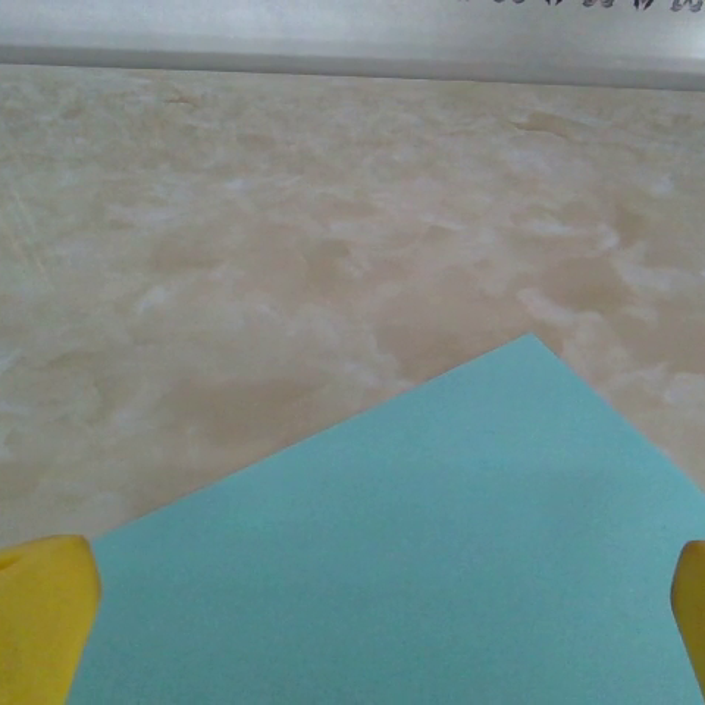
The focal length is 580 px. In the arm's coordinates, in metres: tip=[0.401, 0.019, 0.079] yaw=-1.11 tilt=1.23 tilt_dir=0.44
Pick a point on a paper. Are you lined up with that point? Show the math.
Paper: pixel (472, 542)
Going straight down, the gripper lands at: (366, 684)
Gap right in the picture ≈ 0.031 m
Gap up in the picture ≈ 0.037 m
Picture right, in the arm's axes = (cos(yaw), sin(yaw)) = (cos(-1.11), sin(-1.11)) = (0.445, -0.896)
Picture up, in the arm's axes = (-sin(yaw), cos(yaw)) = (0.896, 0.445)
Move = gap right * picture right + gap up * picture up = 0.031 * (0.445, -0.896) + 0.037 * (0.896, 0.445) = (0.047, -0.011) m
Goal = tip + move = (0.401, 0.019) + (0.047, -0.011) = (0.448, 0.008) m
Distance to move = sqrt(0.047^2 + (-0.011)^2) = 0.048 m
Lined up (within 0.02 m)? 0.048 >= 0.02, so no
